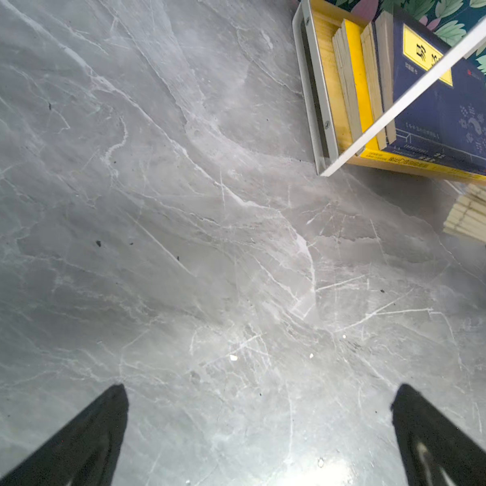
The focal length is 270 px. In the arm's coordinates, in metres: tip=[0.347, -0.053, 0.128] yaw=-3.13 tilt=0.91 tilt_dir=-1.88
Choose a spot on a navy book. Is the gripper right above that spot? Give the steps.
Navy book: pixel (443, 130)
Going straight down, the gripper lands at: (196, 382)
Gap right in the picture ≈ 0.223 m
Gap up in the picture ≈ 0.222 m
Picture right, in the arm's axes = (cos(yaw), sin(yaw)) = (cos(-3.13), sin(-3.13)) = (-1.000, -0.012)
Picture up, in the arm's axes = (-sin(yaw), cos(yaw)) = (0.012, -1.000)
Move = gap right * picture right + gap up * picture up = 0.223 * (-1.000, -0.012) + 0.222 * (0.012, -1.000) = (-0.220, -0.225) m
Goal = tip + move = (0.347, -0.053) + (-0.220, -0.225) = (0.127, -0.278) m
Length of the move = sqrt((-0.220)^2 + (-0.225)^2) = 0.315 m
Lined up (within 0.02 m)? 0.315 >= 0.02, so no
